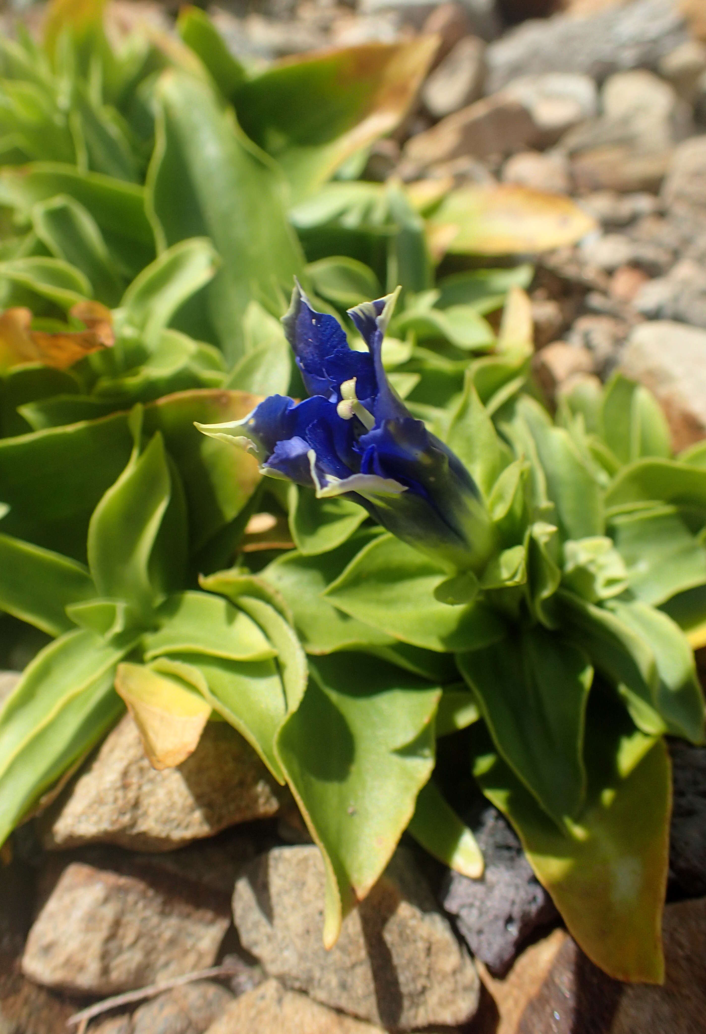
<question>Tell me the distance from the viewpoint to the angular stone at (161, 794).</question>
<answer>about 0.163 metres</answer>
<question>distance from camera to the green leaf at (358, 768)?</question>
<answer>about 0.153 metres</answer>
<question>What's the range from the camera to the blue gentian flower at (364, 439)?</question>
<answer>about 0.125 metres</answer>
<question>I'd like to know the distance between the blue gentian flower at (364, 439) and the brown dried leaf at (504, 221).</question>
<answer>about 0.127 metres</answer>
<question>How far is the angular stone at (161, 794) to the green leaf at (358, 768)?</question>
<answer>about 0.033 metres</answer>
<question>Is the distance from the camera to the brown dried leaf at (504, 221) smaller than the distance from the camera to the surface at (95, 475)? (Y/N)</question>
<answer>N</answer>
